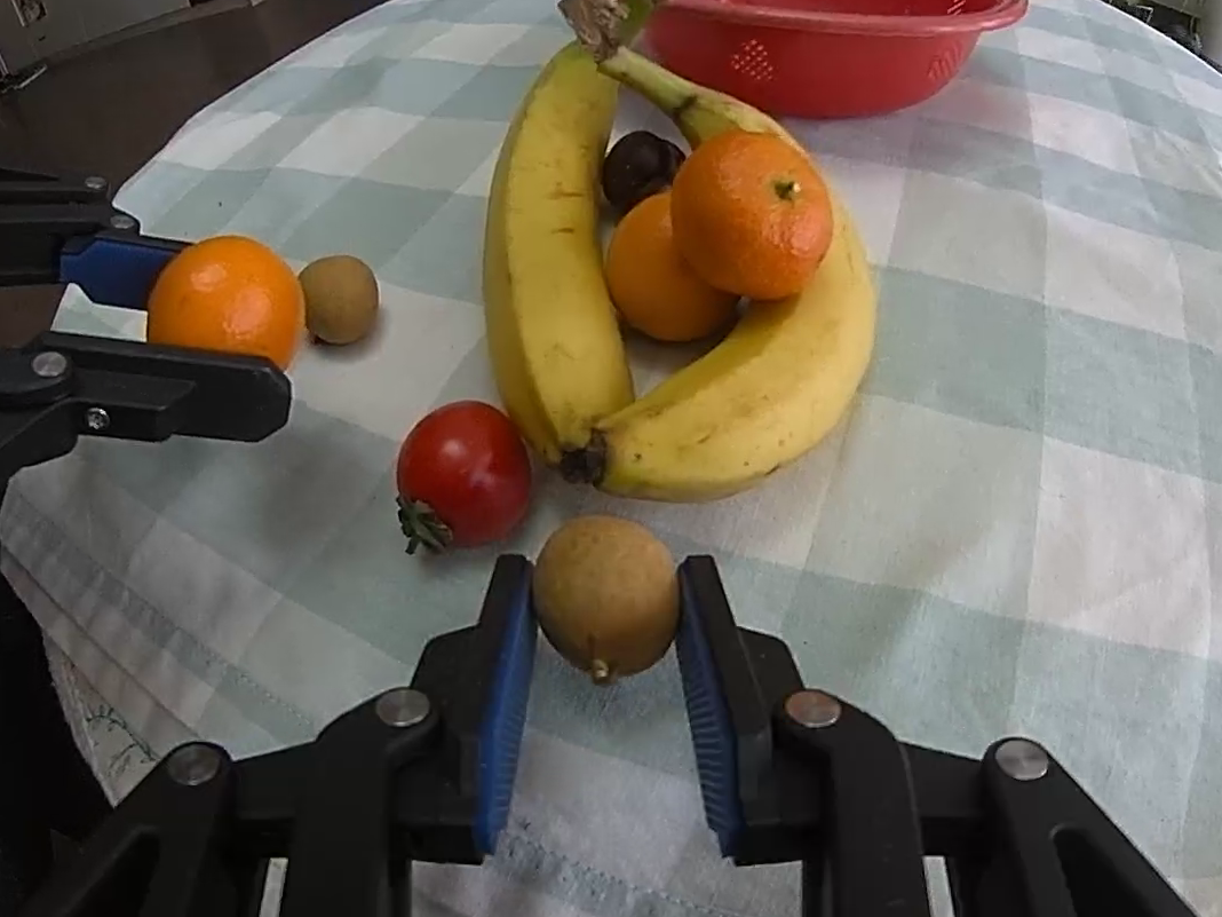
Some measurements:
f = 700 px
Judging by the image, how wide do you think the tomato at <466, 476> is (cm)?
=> 2.9 centimetres, roughly.
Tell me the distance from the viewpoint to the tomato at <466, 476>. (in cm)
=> I'd estimate 14.4 centimetres.
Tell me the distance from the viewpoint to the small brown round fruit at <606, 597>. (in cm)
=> The depth is 10.5 centimetres.
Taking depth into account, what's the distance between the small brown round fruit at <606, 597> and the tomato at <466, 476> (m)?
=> 0.051 metres
